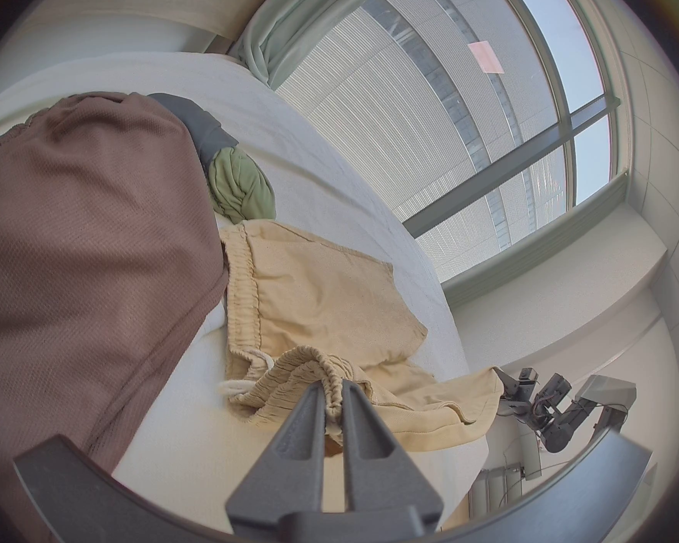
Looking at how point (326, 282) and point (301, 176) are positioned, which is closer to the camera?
point (326, 282)

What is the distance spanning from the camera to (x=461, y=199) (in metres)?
1.288

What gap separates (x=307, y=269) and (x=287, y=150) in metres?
0.359

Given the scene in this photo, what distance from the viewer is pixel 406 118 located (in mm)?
987

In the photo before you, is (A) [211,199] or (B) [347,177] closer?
(A) [211,199]

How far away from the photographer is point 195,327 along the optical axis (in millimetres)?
125

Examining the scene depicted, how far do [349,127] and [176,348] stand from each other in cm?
131.0

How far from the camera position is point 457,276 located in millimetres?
1734

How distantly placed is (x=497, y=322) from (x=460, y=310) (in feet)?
1.332

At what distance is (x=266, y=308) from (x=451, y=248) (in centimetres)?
186.4

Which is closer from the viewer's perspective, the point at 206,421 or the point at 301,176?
the point at 206,421

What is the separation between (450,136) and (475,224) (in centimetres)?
76.6

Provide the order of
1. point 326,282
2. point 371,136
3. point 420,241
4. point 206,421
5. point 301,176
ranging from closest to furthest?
point 206,421, point 326,282, point 301,176, point 371,136, point 420,241

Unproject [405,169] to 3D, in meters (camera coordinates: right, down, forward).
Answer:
(0.450, -0.691, 1.246)

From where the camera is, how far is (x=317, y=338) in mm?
210

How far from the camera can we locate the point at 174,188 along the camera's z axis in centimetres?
13.7

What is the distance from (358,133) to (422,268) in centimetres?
88.1

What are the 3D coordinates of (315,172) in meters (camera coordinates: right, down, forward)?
(-0.061, -0.264, 0.499)

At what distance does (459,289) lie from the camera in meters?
1.777

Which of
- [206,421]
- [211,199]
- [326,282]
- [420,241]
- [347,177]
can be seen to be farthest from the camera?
[420,241]

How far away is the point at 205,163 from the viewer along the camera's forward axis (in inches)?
7.42

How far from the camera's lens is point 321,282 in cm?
27.3

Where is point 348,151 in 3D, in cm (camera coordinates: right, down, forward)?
(6.4, -75.3, 115.0)
